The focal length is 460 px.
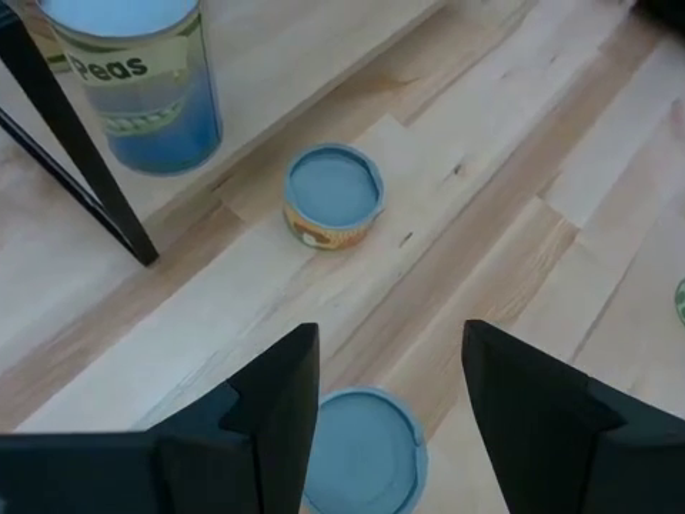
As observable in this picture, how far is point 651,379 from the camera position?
31.5cm

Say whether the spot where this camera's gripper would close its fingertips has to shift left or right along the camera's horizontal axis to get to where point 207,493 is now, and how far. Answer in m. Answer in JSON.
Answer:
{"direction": "left", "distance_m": 0.024}

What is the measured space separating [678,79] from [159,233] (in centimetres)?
50.1

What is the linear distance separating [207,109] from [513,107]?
272 millimetres

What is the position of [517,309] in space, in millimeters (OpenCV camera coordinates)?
(122, 37, 322)

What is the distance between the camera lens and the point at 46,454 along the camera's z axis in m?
0.035

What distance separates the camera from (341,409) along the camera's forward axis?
0.225 metres

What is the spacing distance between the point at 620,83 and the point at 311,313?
373 mm

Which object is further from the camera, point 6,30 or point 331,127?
point 331,127

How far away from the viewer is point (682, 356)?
0.326 metres

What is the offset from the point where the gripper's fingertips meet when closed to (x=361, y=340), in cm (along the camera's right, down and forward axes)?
(0.1, 3.3, 18.7)

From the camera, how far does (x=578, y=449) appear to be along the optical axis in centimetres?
6.1

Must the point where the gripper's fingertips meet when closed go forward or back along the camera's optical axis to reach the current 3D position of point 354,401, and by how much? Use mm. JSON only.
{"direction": "forward", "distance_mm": 118}

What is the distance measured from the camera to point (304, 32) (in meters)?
0.337

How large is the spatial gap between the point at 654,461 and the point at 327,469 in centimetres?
18.8

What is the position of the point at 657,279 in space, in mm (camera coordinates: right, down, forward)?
(242, 17, 349)

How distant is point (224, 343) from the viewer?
0.283m

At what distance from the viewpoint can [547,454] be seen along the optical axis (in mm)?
69

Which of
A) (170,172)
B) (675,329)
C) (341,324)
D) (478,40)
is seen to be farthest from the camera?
(478,40)

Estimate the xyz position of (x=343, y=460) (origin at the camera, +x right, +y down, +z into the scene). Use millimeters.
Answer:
(0, 96, 218)

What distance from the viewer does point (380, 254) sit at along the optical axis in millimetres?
324

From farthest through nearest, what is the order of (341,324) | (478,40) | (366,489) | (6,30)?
(478,40)
(341,324)
(366,489)
(6,30)

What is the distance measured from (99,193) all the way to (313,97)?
0.159 m

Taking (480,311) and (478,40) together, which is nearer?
(480,311)

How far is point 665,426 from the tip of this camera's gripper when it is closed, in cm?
5.9

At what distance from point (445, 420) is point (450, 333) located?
56 mm

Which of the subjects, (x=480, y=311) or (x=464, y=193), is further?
(x=464, y=193)
